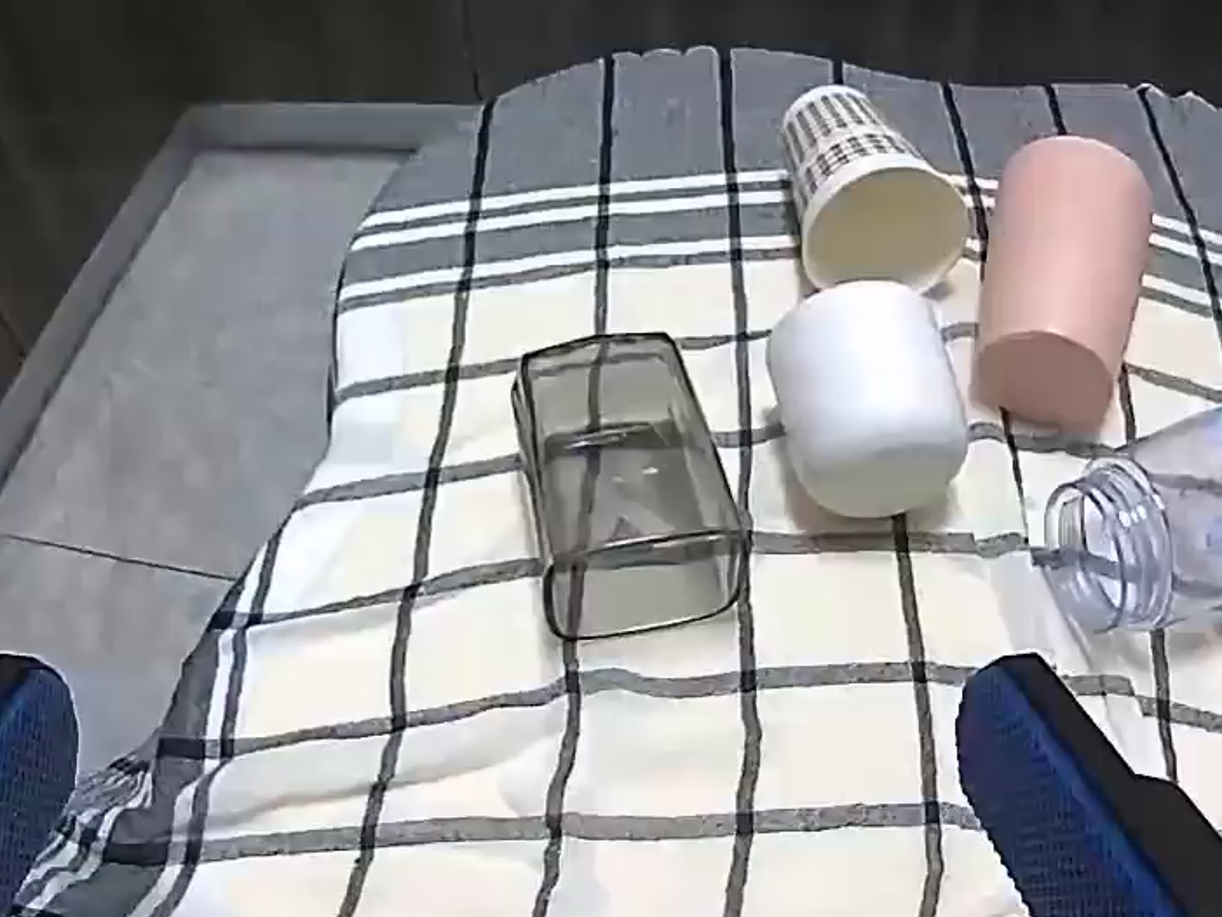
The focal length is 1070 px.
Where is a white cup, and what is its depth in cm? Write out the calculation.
Location: (862, 377)
Edge pixels: (840, 285), (897, 514)
Size in pixels = √((897 − 840)² + (514 − 285)²) = 236 px
Actual size ≈ 8.4 cm
Distance from the camera = focal length × actual size ÷ size in pixels = 1070 × 8.4 ÷ 236 = 38.1 cm
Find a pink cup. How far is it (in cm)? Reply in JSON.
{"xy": [1065, 258], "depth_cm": 37.8}
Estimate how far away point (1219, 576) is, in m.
0.29
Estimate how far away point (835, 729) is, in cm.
32.8
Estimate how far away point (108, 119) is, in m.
1.15
